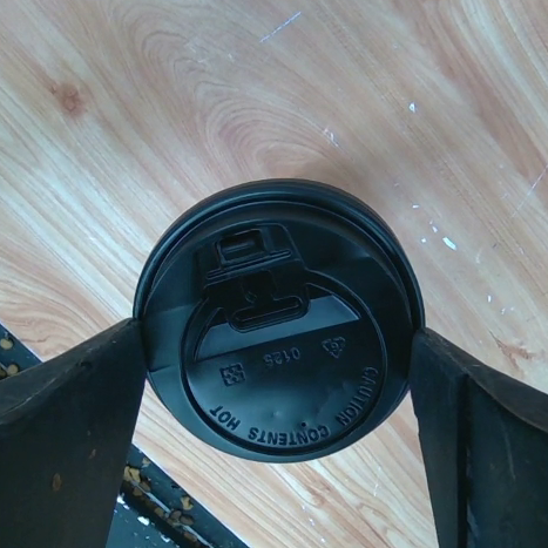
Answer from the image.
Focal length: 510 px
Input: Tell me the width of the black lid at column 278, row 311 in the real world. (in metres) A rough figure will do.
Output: Roughly 0.08 metres.
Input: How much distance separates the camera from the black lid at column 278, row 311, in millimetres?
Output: Roughly 137 millimetres.
